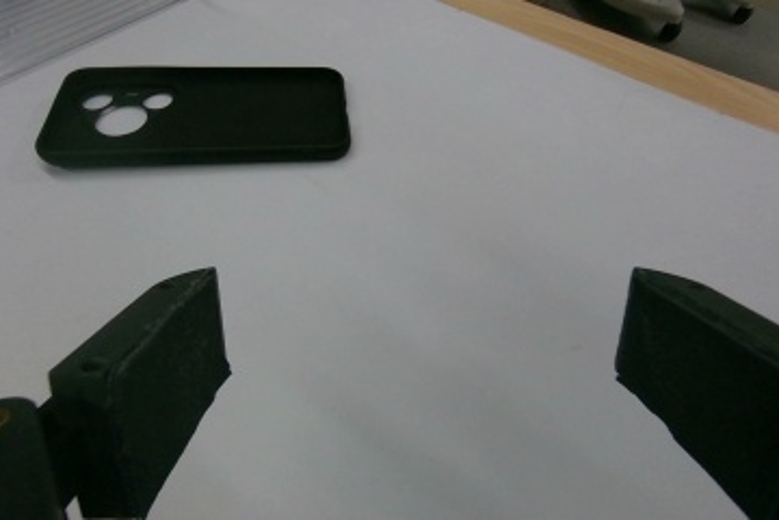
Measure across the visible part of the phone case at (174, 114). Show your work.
Real size ≈ 17.1 cm
Edges: (45, 119), (346, 109)
Apparent size = √((346 − 45)² + (119 − 109)²) = 301 px
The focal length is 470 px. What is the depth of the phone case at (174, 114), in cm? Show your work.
Distance from the camera = focal length × real size / apparent size = 470 × 17.1 / 301 = 26.7 cm
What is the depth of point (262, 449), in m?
0.173
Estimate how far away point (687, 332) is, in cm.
7.8
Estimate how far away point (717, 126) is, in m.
0.297
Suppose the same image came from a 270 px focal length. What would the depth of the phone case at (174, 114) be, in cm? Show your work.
Distance from the camera = focal length × real size / apparent size = 270 × 17.1 / 301 = 15.3 cm
